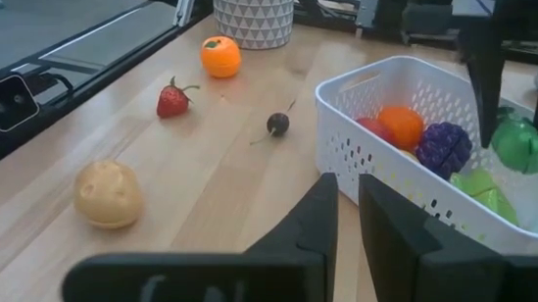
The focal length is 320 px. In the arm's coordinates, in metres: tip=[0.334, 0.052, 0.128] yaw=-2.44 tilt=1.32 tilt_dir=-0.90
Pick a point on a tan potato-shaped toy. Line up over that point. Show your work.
Tan potato-shaped toy: at (109, 196)
Where the gripper would land: below the image
Gap right in the image ≈ -0.146 m
Gap up in the image ≈ 0.083 m
Image right, in the arm's axes = (cos(yaw), sin(yaw)) = (cos(-2.44), sin(-2.44)) = (-0.764, -0.645)
Image up, in the arm's axes = (-sin(yaw), cos(yaw)) = (0.645, -0.764)
Move = gap right × image right + gap up × image up = -0.146 × (-0.764, -0.645) + 0.083 × (0.645, -0.764) = (0.165, 0.031) m
New position = tip + move = (0.334, 0.052) + (0.165, 0.031) = (0.499, 0.083) m
Distance to move = √(0.165² + 0.031²) = 0.168 m
Lined up before moving (within 0.02 m)? 0.168 ≥ 0.02, so no
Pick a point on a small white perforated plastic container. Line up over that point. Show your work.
Small white perforated plastic container: at (401, 81)
Where the gripper would land: below the image
Gap right in the image ≈ 0.096 m
Gap up in the image ≈ 0.244 m
Image right, in the arm's axes = (cos(yaw), sin(yaw)) = (cos(-2.44), sin(-2.44)) = (-0.764, -0.645)
Image up, in the arm's axes = (-sin(yaw), cos(yaw)) = (0.645, -0.764)
Move = gap right × image right + gap up × image up = 0.096 × (-0.764, -0.645) + 0.244 × (0.645, -0.764) = (0.084, -0.248) m
New position = tip + move = (0.334, 0.052) + (0.084, -0.248) = (0.418, -0.196) m
Distance to move = √(0.084² + (-0.248)²) = 0.262 m
Lined up before moving (within 0.02 m)? 0.262 ≥ 0.02, so no
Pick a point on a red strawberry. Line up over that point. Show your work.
Red strawberry: at (173, 101)
Where the gripper would land: below the image
Gap right in the image ≈ -0.151 m
Gap up in the image ≈ 0.229 m
Image right, in the arm's axes = (cos(yaw), sin(yaw)) = (cos(-2.44), sin(-2.44)) = (-0.764, -0.645)
Image up, in the arm's axes = (-sin(yaw), cos(yaw)) = (0.645, -0.764)
Move = gap right × image right + gap up × image up = -0.151 × (-0.764, -0.645) + 0.229 × (0.645, -0.764) = (0.263, -0.078) m
New position = tip + move = (0.334, 0.052) + (0.263, -0.078) = (0.597, -0.026) m
Distance to move = √(0.263² + (-0.078)²) = 0.274 m
Lined up before moving (within 0.02 m)? 0.274 ≥ 0.02, so no
